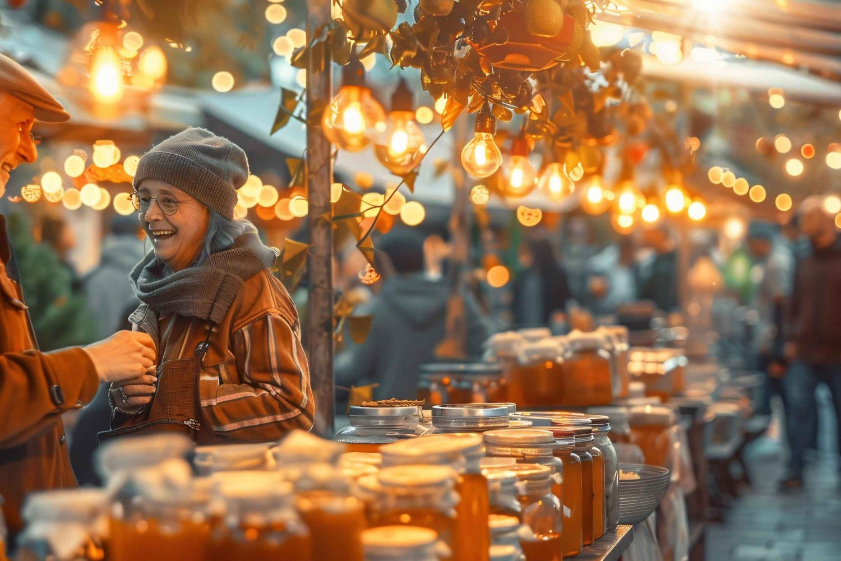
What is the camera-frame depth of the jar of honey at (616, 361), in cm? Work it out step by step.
Opposite edges: (607, 325), (625, 397)
Physical size across the line of sight ≈ 30.5 cm
Size in the image = √((625 - 607)² + (397 - 325)²) = 74 px
Focal length ≈ 1000 px
Distance = focal length × physical size / size in the image = 1000 × 30.5 / 74 = 412.2 cm
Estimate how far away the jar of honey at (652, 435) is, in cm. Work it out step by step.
Opposite edges: (652, 405), (652, 465)
Physical size across the line of sight ≈ 21.8 cm
Size in the image = 465 - 405 = 60 px
Distance = focal length × physical size / size in the image = 1000 × 21.8 / 60 = 363.3 cm
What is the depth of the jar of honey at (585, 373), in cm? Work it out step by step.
Opposite edges: (588, 331), (587, 406)
Physical size across the line of sight ≈ 28.7 cm
Size in the image = √((588 - 587)² + (406 - 331)²) = 75 px
Distance = focal length × physical size / size in the image = 1000 × 28.7 / 75 = 382.7 cm
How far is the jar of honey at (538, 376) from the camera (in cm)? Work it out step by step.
Opposite edges: (542, 339), (542, 406)
Physical size across the line of sight ≈ 25.9 cm
Size in the image = 406 - 339 = 67 px
Distance = focal length × physical size / size in the image = 1000 × 25.9 / 67 = 386.6 cm
